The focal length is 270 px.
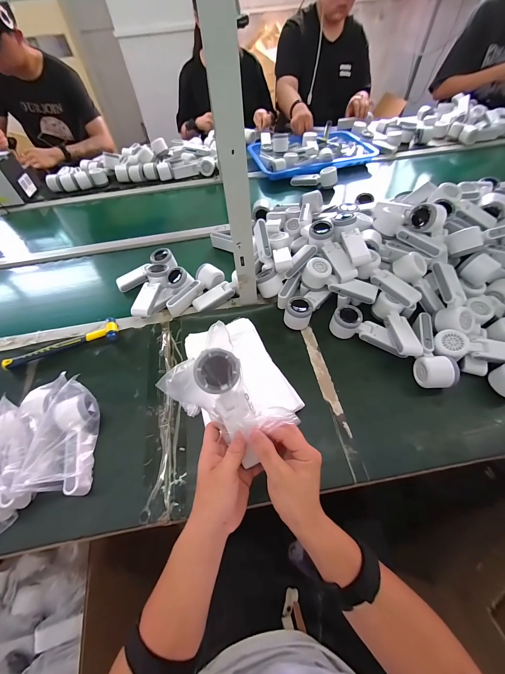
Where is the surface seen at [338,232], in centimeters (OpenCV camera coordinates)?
(19.9, -24.2, 61.8)

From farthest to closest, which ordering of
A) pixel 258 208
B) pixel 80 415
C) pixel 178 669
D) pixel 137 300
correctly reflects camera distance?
pixel 258 208, pixel 137 300, pixel 80 415, pixel 178 669

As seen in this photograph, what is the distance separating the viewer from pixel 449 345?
50.8 cm

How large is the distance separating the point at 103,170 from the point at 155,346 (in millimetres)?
912

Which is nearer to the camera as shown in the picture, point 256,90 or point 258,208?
point 258,208

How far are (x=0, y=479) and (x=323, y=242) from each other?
738mm

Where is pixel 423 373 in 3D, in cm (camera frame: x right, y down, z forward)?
(31.8, 6.9, 49.7)

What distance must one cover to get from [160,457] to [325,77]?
197.0cm

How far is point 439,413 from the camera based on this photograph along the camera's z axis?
0.485 m

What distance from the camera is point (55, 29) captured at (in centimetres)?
160.2

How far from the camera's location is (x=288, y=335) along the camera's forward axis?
606 mm

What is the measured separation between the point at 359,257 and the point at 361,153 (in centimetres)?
78.3

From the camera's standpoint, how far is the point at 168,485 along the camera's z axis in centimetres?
44.0

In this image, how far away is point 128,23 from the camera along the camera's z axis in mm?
1541

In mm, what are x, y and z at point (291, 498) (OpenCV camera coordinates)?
(44, 181, 300)

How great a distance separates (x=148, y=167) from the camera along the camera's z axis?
1033 mm

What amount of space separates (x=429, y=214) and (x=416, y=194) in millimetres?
184

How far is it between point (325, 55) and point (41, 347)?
1.886 metres

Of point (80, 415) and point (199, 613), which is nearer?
point (199, 613)

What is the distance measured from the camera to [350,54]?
4.427 ft

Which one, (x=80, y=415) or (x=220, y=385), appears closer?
(x=220, y=385)

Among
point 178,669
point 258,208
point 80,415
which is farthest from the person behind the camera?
point 258,208

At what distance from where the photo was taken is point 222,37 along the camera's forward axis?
299mm
